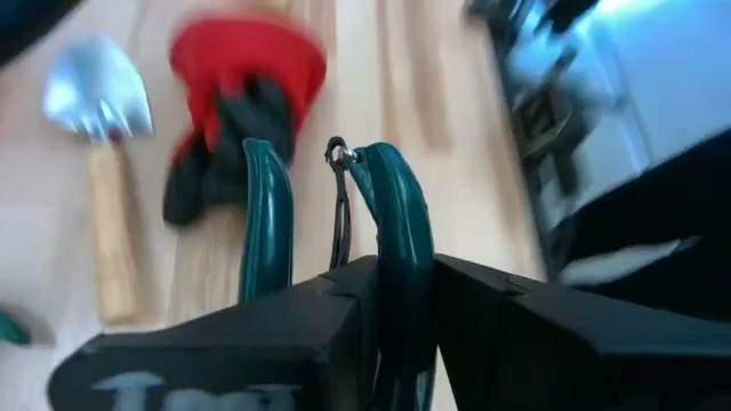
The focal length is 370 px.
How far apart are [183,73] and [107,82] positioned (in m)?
0.054

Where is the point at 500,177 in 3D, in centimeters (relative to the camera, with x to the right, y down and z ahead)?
(10.2, -2.4, 28.4)

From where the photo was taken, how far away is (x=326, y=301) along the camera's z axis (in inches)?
2.57

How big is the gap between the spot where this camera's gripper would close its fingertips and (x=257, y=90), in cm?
12.6

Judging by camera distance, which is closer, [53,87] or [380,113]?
[53,87]

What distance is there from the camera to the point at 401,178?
0.336ft

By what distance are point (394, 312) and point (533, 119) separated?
233mm

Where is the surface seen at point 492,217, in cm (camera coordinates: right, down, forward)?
(9.0, 0.6, 26.7)

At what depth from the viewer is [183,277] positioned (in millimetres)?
191

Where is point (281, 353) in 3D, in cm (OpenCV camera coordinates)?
(-0.8, 1.4, 3.5)

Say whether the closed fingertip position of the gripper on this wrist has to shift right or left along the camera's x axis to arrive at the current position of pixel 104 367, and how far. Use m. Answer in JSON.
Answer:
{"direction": "left", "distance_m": 0.035}

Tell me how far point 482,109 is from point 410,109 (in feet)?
0.220

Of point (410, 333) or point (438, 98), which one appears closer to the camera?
point (410, 333)

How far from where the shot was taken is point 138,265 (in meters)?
0.187

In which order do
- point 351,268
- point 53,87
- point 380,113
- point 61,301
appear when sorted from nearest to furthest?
point 351,268, point 61,301, point 53,87, point 380,113

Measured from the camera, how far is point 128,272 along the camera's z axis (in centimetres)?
17.6

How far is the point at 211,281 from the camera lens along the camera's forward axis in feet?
0.639

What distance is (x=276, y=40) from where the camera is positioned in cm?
20.7

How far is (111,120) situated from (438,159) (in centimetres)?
20.6

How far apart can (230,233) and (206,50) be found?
0.097 m

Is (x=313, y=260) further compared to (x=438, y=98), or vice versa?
(x=438, y=98)

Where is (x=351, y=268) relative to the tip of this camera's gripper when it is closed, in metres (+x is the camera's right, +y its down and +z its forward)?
(-0.014, -0.004, -0.016)

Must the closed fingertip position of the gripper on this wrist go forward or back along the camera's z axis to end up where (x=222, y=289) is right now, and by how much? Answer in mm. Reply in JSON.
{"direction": "forward", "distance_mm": 85}

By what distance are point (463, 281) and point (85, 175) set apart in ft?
0.683

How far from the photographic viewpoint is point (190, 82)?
18.7 cm

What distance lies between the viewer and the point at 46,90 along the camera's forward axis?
0.205 metres

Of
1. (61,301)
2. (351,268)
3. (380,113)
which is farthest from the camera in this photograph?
(380,113)
